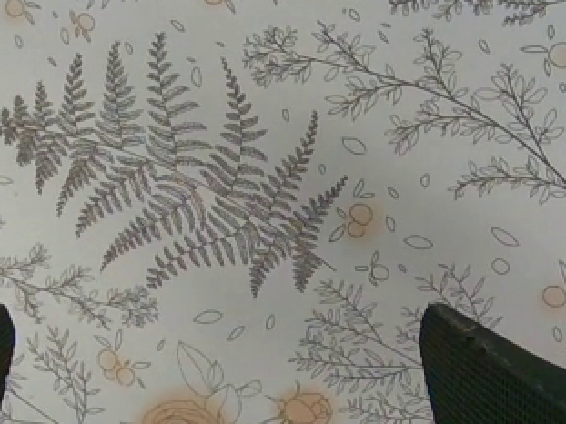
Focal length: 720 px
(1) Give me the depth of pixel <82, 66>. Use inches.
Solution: 11.8 inches.
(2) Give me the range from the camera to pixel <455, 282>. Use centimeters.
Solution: I'd estimate 28.3 centimeters.
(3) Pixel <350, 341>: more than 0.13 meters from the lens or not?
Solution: Yes.
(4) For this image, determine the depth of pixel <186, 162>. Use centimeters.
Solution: Pixel <186, 162> sits about 29.5 centimeters away.
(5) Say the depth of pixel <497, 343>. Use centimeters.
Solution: 12.4 centimeters, roughly.
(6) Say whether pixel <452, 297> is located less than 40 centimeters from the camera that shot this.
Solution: Yes.
